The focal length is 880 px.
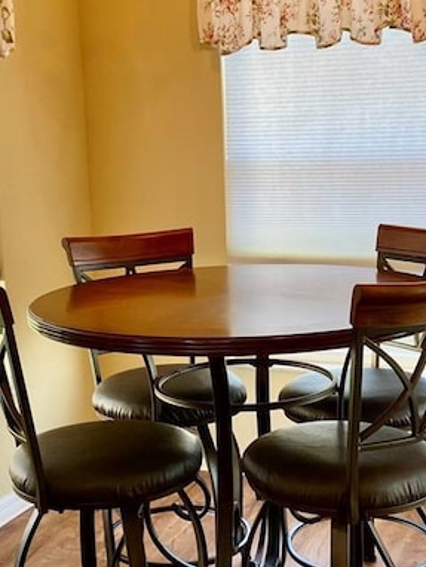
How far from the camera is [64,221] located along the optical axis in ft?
12.1

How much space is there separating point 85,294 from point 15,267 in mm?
1075

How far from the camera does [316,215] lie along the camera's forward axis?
3.51m

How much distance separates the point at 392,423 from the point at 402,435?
384 millimetres

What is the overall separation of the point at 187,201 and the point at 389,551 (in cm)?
161

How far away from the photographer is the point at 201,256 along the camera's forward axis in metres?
3.73

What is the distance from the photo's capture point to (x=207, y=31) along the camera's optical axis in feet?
11.3

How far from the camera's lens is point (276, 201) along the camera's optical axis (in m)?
3.56

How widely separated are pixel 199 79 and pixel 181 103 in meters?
0.12

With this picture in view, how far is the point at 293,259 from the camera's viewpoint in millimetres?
3574

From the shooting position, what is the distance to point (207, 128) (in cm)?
361

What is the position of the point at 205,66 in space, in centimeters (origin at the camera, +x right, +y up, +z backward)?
(-3, 89, -358)

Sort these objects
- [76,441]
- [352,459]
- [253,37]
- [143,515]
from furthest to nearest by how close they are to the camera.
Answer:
1. [253,37]
2. [143,515]
3. [76,441]
4. [352,459]

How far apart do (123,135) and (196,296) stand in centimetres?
160

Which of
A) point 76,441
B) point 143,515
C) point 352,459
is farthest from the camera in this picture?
point 143,515

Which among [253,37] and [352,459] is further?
[253,37]

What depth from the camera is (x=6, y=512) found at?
3.33 meters

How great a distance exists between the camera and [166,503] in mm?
3371

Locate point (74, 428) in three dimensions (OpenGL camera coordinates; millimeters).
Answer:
(-352, -369, -2244)

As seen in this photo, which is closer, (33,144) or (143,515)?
(143,515)

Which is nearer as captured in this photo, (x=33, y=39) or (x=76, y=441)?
(x=76, y=441)

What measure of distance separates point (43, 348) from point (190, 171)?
95 cm

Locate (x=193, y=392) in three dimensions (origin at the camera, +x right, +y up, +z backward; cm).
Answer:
(-6, -31, -252)
